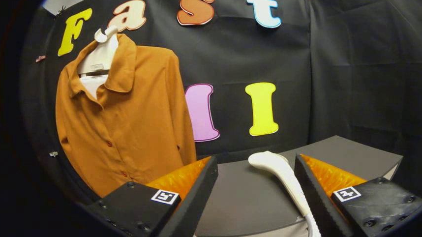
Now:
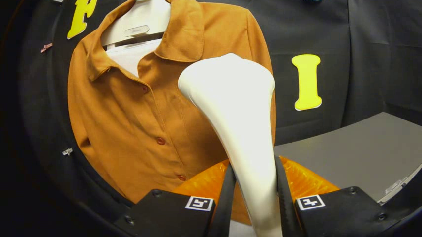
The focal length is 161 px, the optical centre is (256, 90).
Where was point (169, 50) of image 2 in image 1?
[111, 84]
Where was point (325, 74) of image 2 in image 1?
[282, 101]
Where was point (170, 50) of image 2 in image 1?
[112, 83]
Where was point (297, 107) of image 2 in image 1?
[252, 133]
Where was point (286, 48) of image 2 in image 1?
[241, 78]
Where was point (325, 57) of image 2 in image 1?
[281, 84]
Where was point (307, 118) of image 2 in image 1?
[265, 143]
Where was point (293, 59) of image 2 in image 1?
[247, 87]
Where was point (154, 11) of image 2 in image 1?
[109, 51]
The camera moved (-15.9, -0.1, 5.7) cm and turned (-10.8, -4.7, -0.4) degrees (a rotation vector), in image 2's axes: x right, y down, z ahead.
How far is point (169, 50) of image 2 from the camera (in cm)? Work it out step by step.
Same point in image 1: (111, 84)
Lens distortion: too large to triangulate
Depth by eye ≈ 18.8 cm
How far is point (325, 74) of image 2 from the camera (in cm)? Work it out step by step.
Same point in image 1: (282, 101)
Lens distortion: too large to triangulate
Depth by eye ≈ 81.9 cm
